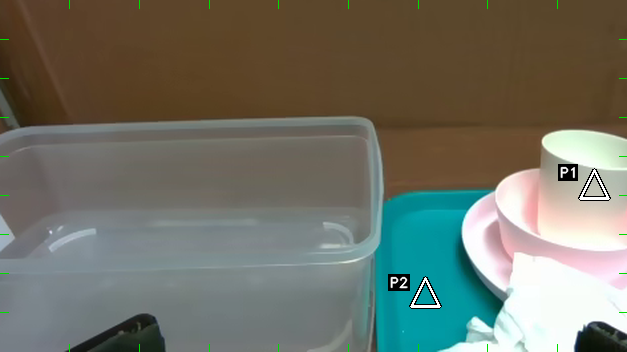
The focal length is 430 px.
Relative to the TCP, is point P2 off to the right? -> Yes
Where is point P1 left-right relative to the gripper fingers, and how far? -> Right 0.162 m
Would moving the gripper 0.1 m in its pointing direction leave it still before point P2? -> Yes
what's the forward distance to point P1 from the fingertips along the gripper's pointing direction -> 0.211 m
